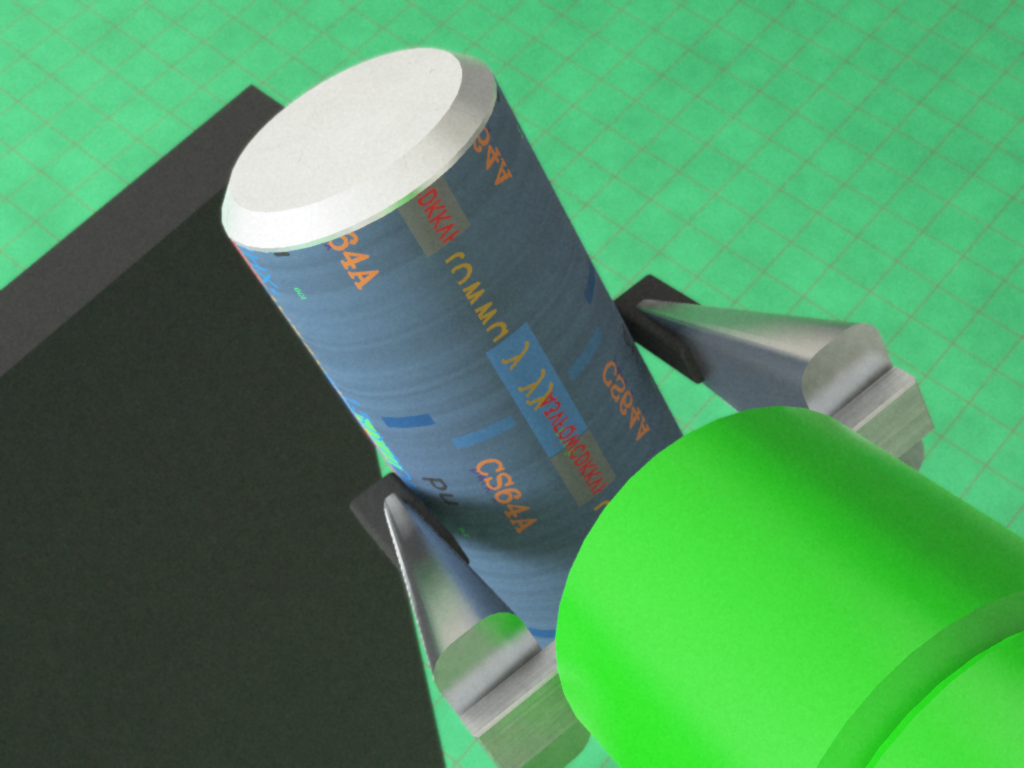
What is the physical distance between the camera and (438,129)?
0.786ft

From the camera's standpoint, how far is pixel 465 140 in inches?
9.44

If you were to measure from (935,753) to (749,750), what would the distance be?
0.026 m

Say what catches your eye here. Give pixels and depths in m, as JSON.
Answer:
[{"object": "can", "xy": [452, 310], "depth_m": 0.248}]

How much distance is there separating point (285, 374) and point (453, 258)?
9.47 inches

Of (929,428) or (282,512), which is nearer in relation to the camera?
(929,428)

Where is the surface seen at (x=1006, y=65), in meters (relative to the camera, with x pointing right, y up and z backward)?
(0.515, 0.332, -1.563)

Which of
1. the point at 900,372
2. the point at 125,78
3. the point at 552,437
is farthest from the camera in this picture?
the point at 125,78

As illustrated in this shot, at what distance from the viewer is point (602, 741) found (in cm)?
21.8

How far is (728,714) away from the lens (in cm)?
18.4

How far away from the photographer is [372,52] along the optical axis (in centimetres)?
159.6

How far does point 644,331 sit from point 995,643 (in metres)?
0.123

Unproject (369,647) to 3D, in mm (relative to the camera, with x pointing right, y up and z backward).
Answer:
(-65, -120, -684)

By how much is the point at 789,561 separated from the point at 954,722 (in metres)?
0.034

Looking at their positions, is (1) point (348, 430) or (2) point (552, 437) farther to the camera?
(1) point (348, 430)

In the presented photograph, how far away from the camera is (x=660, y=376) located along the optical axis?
1382 mm

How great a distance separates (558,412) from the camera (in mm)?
266

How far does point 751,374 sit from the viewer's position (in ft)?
0.831
